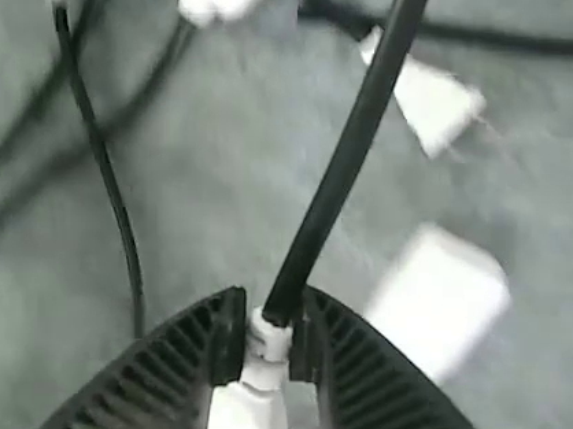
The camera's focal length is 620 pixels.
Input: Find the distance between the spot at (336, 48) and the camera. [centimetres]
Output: Depth: 21.4cm.
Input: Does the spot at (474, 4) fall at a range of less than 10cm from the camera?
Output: Nope
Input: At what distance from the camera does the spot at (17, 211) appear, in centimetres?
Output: Looks like 23.8cm.
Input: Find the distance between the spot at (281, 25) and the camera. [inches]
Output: The spot at (281, 25) sits about 8.4in away.
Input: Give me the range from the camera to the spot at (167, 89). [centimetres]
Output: Its depth is about 22.5cm.
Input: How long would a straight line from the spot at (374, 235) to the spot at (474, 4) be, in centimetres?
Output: Somewhere around 8.4cm.
